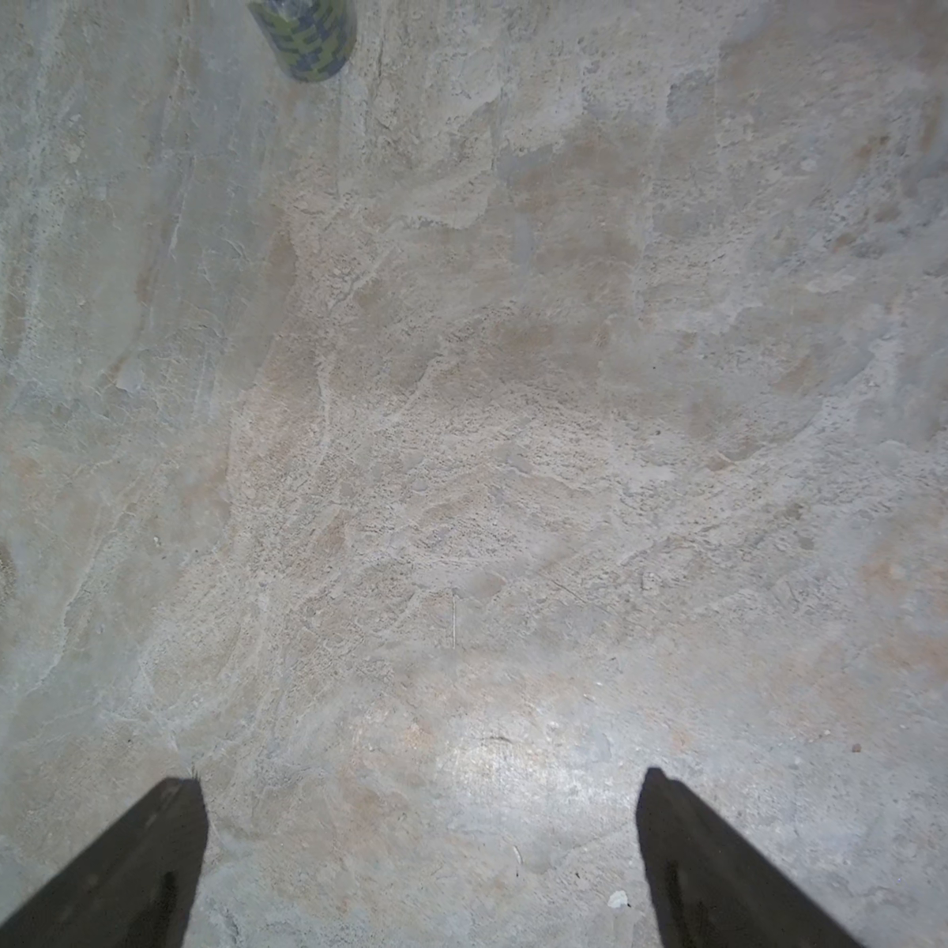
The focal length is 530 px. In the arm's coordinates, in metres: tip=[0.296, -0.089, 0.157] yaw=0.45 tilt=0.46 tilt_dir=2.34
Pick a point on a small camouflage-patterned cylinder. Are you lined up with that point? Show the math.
Small camouflage-patterned cylinder: at (311, 35)
Where the gripper would land: (478, 600)
Gap right in the image ≈ -0.065 m
Gap up in the image ≈ 0.221 m
Image right, in the arm's axes = (cos(yaw), sin(yaw)) = (cos(0.45), sin(0.45)) = (0.900, 0.435)
Image up, in the arm's axes = (-sin(yaw), cos(yaw)) = (-0.435, 0.900)
Move = gap right × image right + gap up × image up = -0.065 × (0.900, 0.435) + 0.221 × (-0.435, 0.900) = (-0.155, 0.171) m
Target = tip + move = (0.296, -0.089) + (-0.155, 0.171) = (0.141, 0.082) m
Length of the move = √((-0.155)² + 0.171²) = 0.231 m
Lined up (within 0.02 m)? 0.231 ≥ 0.02, so no
